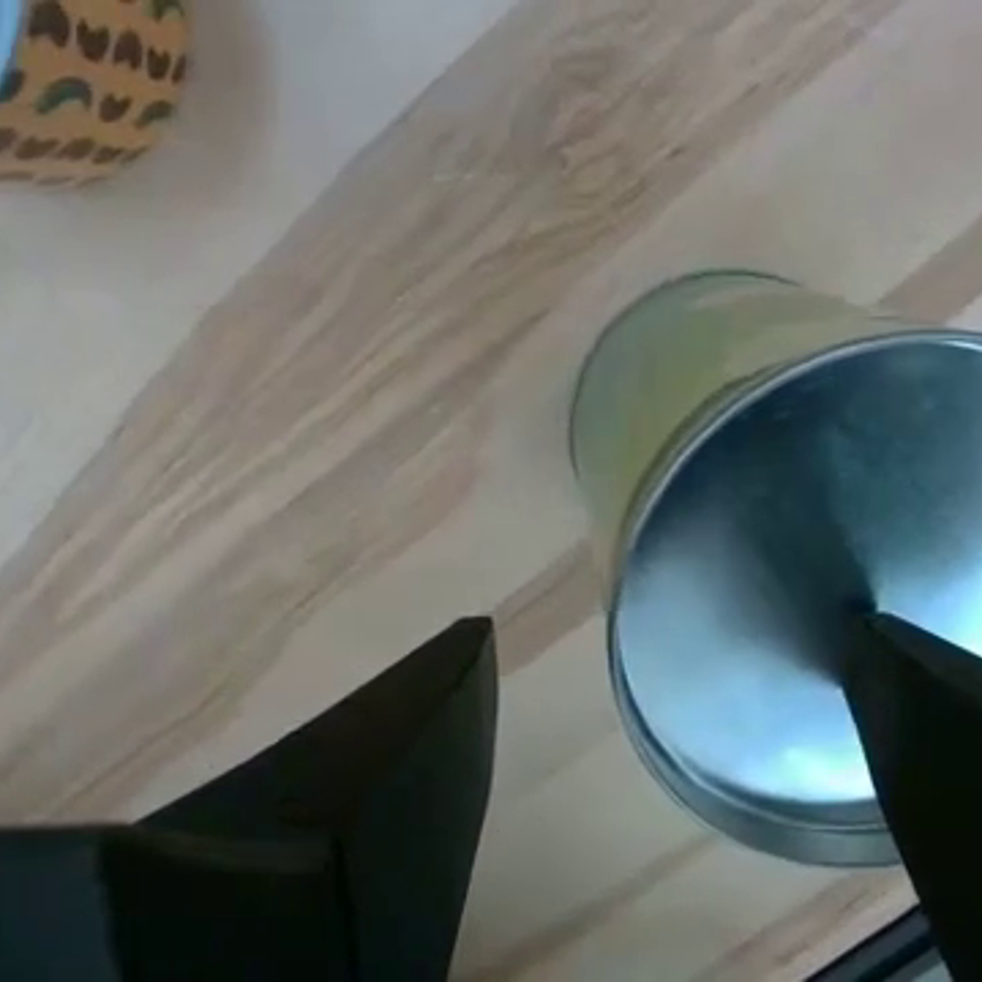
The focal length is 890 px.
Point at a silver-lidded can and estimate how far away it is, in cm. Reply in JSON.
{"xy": [885, 590], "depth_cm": 11.2}
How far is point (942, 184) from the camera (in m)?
0.177
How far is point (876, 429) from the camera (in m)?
0.107
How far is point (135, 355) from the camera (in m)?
0.178
